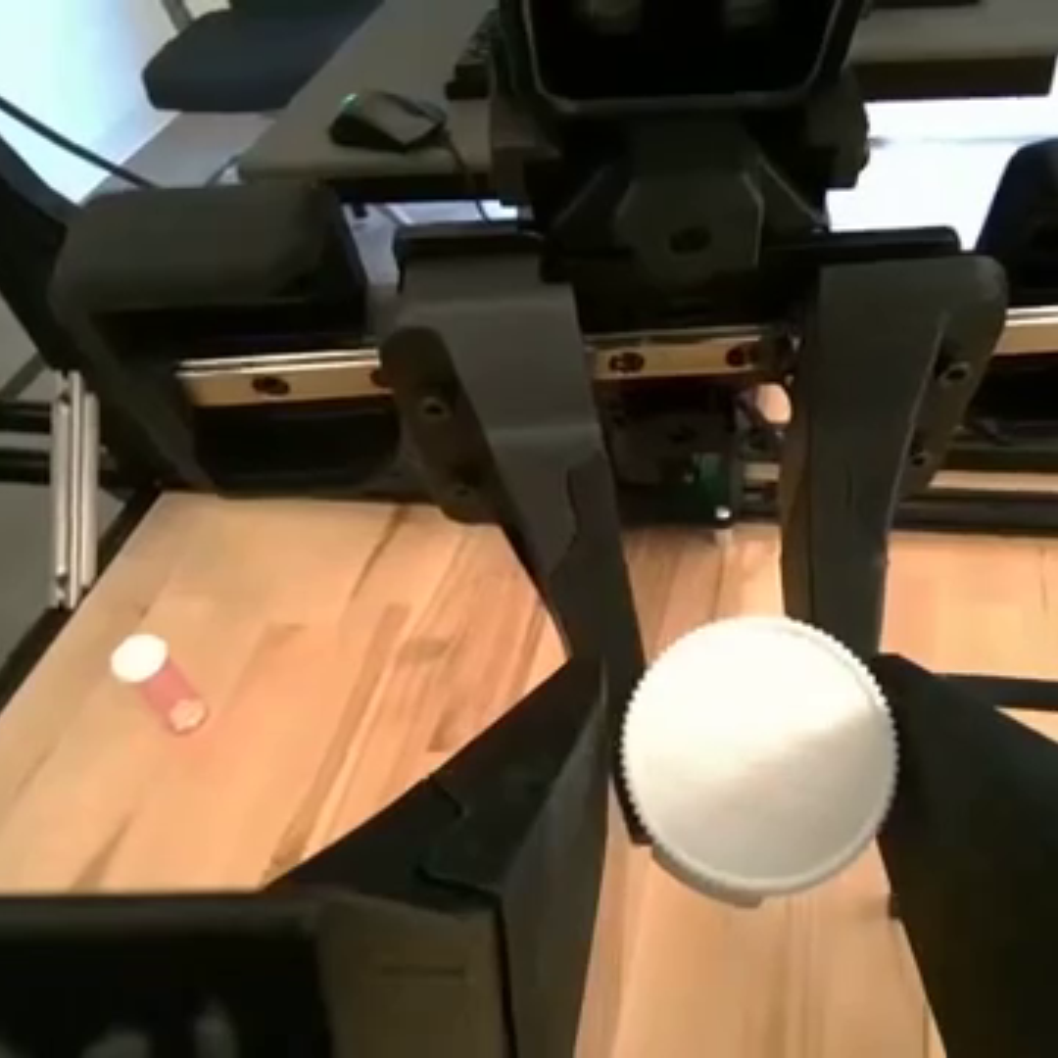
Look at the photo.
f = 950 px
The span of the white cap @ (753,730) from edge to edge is 1 inch.
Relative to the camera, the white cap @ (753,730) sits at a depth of 4 inches.
